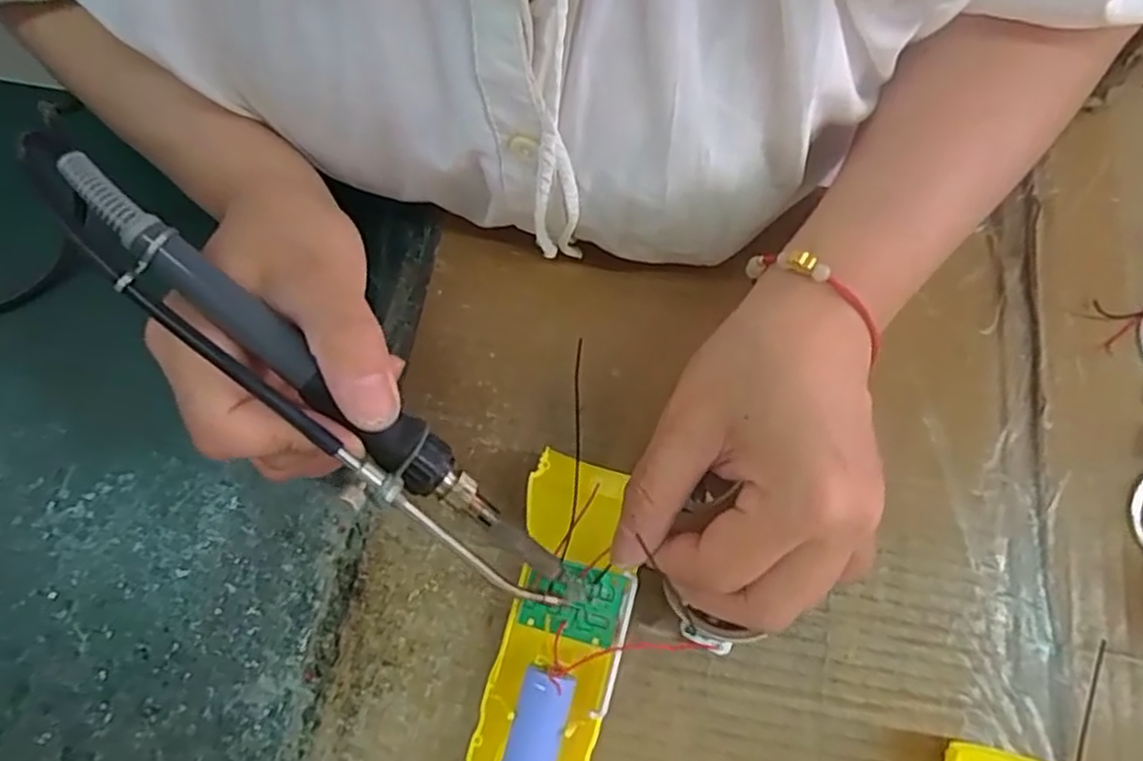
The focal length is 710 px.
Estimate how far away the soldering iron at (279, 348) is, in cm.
22.0
